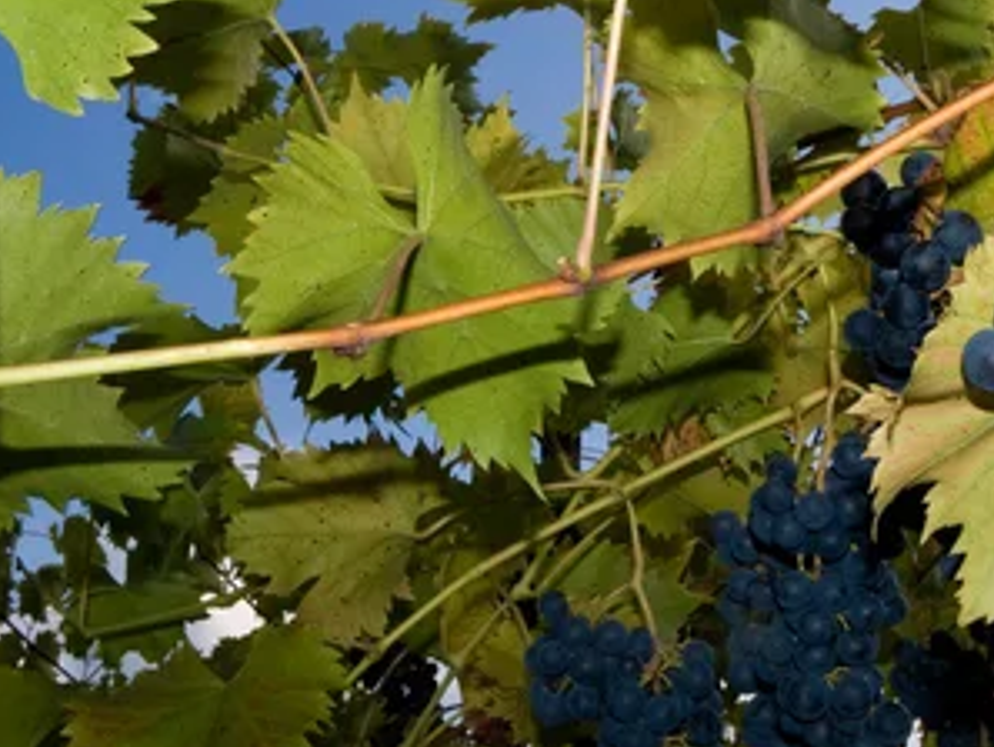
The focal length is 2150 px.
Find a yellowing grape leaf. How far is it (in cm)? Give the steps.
Pixel: (411, 275)
Edges: (288, 155), (548, 411)
Apparent span = sqrt((548 - 288)**2 + (411 - 155)**2) = 365 px
Real span ~ 12.3 cm
Depth = focal length * real span / apparent span = 2150 * 12.3 / 365 = 72.5 cm
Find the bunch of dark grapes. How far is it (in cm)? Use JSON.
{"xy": [815, 641], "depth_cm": 82.9}
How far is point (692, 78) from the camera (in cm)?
77.4
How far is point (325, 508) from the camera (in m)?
1.01
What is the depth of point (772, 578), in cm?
85.8
